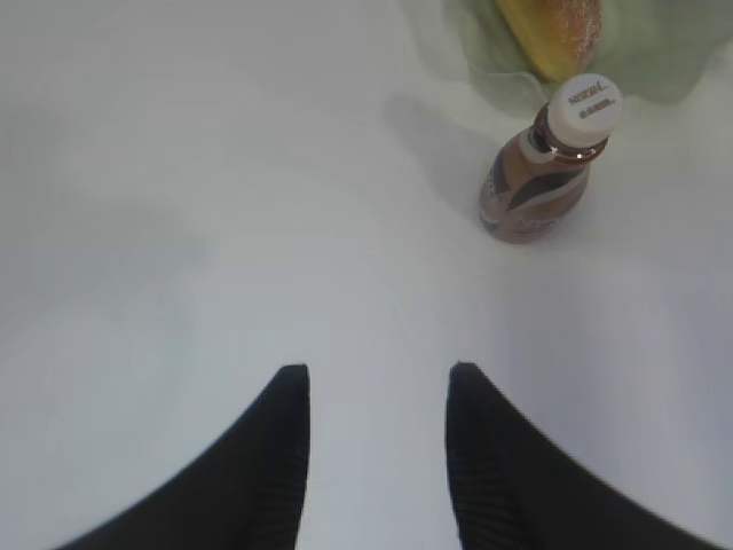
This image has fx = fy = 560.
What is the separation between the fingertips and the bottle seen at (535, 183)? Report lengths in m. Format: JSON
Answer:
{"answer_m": 0.23}
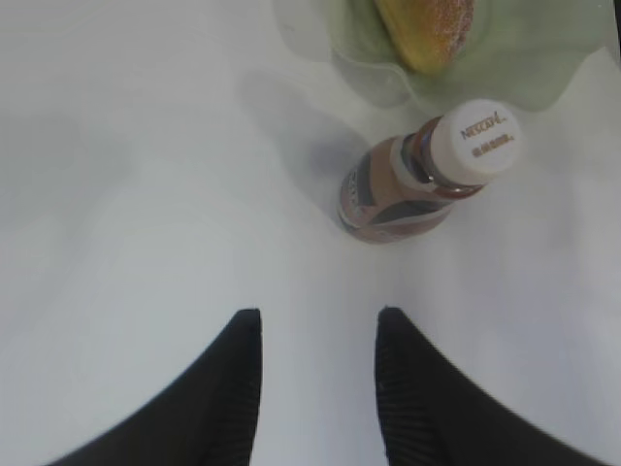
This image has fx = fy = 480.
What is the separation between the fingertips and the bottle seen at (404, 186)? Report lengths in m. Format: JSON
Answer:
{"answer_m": 0.13}
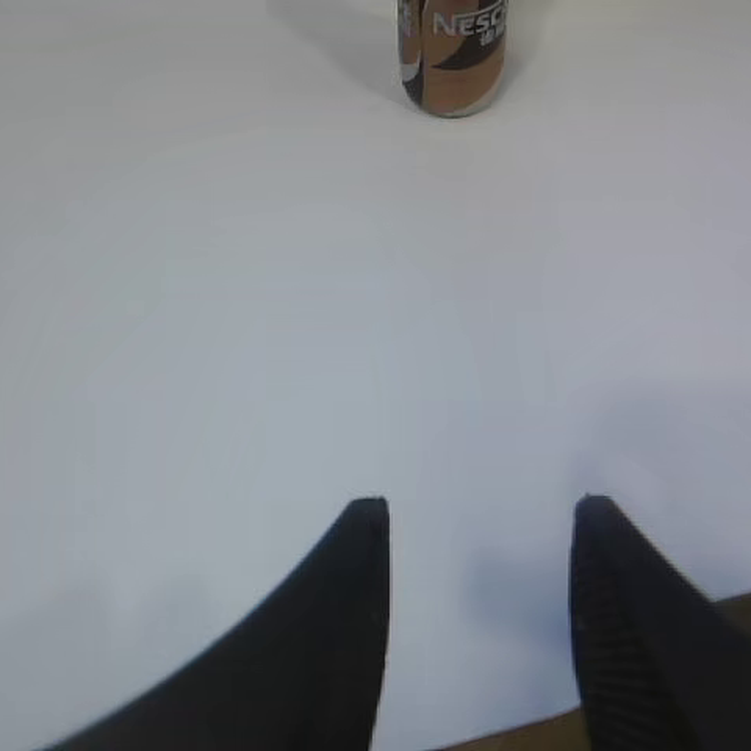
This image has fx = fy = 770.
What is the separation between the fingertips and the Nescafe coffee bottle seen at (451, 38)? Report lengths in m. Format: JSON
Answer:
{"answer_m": 0.34}
